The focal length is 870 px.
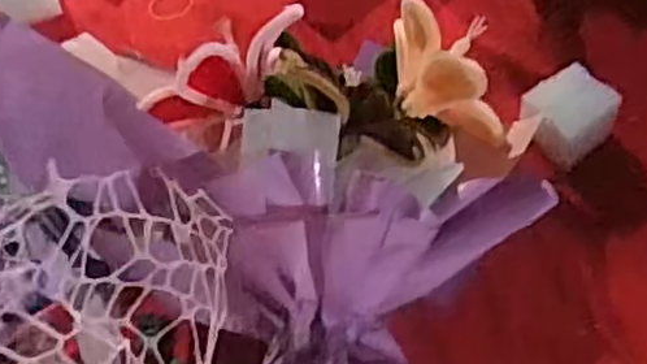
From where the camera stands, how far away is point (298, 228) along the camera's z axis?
0.463 m

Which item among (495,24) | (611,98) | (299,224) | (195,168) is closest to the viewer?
(299,224)

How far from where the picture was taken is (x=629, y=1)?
670mm

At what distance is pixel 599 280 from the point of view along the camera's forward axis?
56.1cm

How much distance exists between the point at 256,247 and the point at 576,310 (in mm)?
221

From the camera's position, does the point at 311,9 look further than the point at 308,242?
Yes

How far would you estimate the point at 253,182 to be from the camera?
1.586 feet

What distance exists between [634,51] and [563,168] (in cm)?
13.4

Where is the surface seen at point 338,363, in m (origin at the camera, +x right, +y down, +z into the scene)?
(0.009, 0.098, 0.472)

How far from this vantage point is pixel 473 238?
54.2 centimetres

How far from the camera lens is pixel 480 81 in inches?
21.55

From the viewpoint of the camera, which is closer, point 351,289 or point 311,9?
point 351,289

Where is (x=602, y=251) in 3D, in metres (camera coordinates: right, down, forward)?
(0.186, 0.046, 0.572)

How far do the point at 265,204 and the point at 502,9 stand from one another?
0.968 feet

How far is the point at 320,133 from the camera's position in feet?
1.661

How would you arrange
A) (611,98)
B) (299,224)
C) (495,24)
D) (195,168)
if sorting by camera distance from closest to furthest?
(299,224), (195,168), (611,98), (495,24)

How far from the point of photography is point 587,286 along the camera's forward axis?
560 mm

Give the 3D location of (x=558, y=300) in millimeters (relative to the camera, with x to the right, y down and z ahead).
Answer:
(152, 77, 558)

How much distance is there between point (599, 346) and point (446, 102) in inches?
7.18

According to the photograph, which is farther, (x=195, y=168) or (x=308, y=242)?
(x=195, y=168)

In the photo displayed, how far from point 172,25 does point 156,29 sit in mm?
13

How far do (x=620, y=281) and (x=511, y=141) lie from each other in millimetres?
117

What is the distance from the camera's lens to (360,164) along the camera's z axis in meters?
0.545
